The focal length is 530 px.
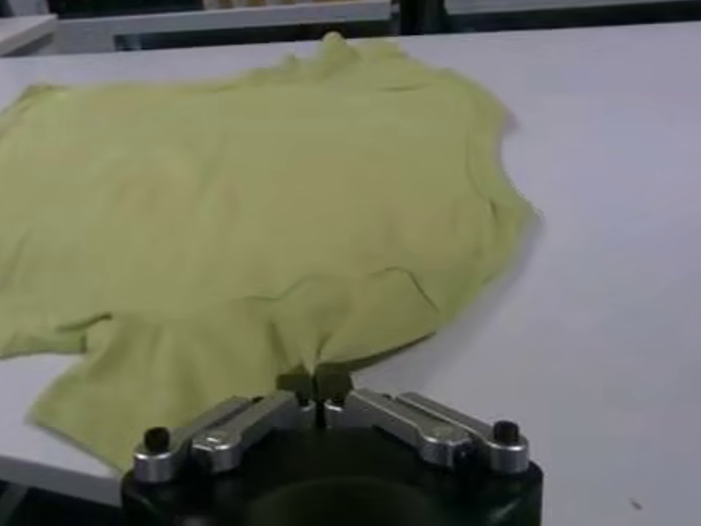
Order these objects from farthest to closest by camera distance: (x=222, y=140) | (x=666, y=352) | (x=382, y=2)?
(x=382, y=2)
(x=222, y=140)
(x=666, y=352)

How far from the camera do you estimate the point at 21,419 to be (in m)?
0.241

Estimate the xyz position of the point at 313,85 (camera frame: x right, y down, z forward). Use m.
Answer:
(-0.038, -0.178, 0.534)

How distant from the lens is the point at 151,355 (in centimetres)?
26.3

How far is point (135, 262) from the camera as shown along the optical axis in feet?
1.087

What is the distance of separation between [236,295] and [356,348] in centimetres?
8.0

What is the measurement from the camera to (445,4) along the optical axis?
1.028 meters

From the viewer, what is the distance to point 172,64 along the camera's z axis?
65.0 cm

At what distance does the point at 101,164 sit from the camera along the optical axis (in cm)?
43.8

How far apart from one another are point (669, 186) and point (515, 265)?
135 millimetres

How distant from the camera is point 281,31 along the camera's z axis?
1246mm

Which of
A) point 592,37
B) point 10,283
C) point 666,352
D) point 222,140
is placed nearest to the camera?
point 666,352

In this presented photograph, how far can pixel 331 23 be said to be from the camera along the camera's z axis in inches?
45.95

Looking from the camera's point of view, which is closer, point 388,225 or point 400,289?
point 400,289

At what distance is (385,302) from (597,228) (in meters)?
0.147

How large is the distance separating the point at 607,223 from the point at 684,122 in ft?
0.518

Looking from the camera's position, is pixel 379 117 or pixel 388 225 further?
pixel 379 117

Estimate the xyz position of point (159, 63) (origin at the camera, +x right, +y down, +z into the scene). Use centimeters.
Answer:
(-24.5, -25.6, 66.1)

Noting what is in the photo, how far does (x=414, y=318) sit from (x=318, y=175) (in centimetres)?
16.2

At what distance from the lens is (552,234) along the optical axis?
13.02 inches

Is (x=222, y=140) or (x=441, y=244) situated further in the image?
(x=222, y=140)

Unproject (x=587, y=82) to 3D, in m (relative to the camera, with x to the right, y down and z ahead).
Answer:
(0.213, -0.163, 0.502)

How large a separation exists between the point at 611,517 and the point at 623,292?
0.127 metres
